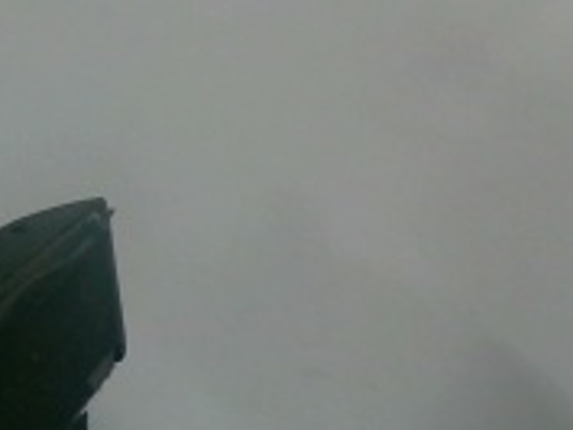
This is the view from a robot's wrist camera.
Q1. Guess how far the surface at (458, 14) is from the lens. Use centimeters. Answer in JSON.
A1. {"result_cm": 20.3}

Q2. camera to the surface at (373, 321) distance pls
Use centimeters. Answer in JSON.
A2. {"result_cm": 16.0}

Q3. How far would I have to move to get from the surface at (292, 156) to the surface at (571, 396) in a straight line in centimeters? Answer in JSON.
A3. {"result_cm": 9.1}

